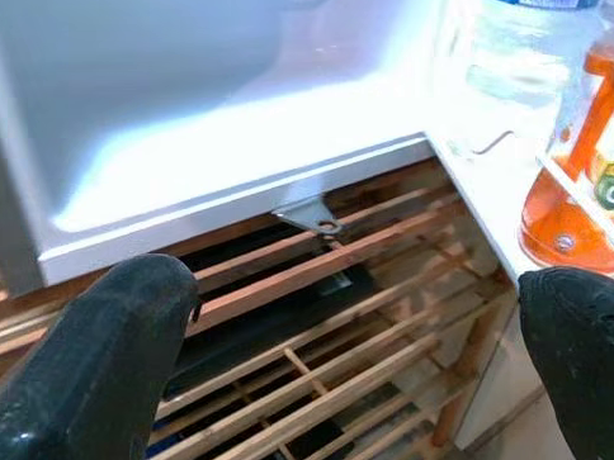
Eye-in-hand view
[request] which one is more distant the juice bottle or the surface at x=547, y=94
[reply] the surface at x=547, y=94
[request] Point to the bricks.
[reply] This photo doesn't show any bricks.
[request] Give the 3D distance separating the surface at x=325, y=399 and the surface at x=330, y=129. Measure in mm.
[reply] about 250 mm
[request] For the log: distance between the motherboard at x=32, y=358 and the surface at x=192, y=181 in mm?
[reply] I can't spot any motherboard.
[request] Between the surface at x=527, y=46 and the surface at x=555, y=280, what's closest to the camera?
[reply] the surface at x=555, y=280
